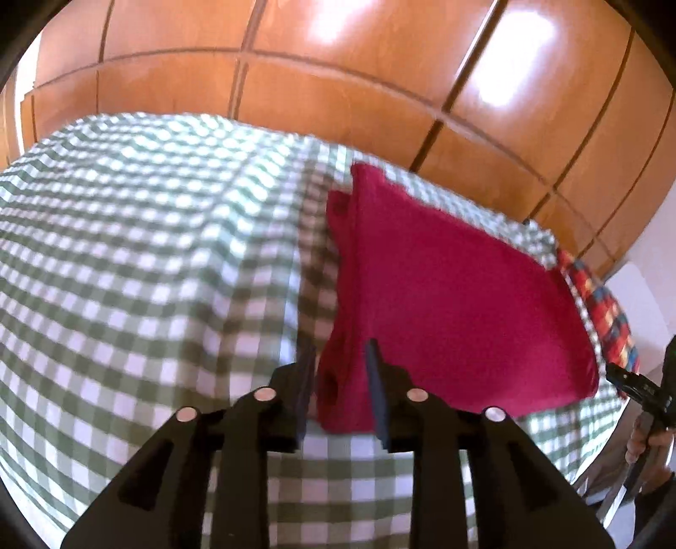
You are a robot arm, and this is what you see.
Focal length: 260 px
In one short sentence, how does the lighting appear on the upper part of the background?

Bright light reflects off the glossy surface, producing glaring highlights.

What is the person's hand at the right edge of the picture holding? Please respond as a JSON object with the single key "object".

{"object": "black hand-held device with gripper-like jaws"}

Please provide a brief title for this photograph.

Gripper Approaching Fabric on a Bed

So how far away from us is the spot at (216, 278) in this picture?

~0.174 metres.

Of the two, the red garment at pixel (456, 295) and the green-and-white checked cloth at pixel (148, 262), which one is farther back?

The red garment.

